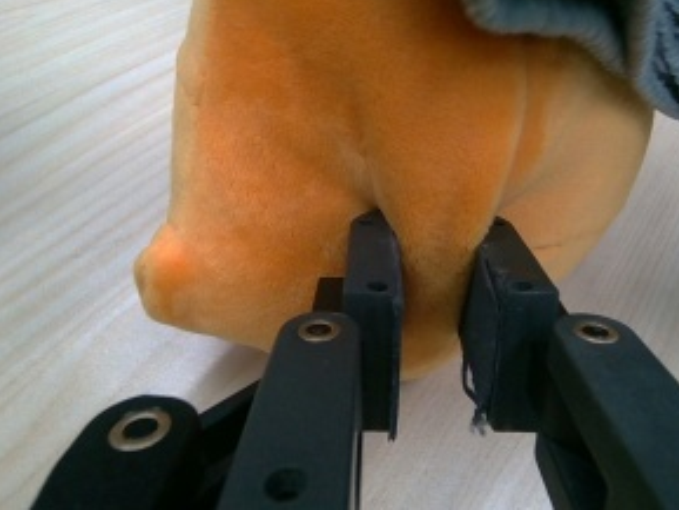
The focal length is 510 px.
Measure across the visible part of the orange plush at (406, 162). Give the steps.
Physical size ≈ 10.3 cm
Endpoints: (174, 116), (620, 206)
Size in the image = √((620 − 174)² + (206 − 116)²) = 455 px
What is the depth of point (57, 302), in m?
0.154
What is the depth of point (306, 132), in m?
0.093
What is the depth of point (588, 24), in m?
0.096
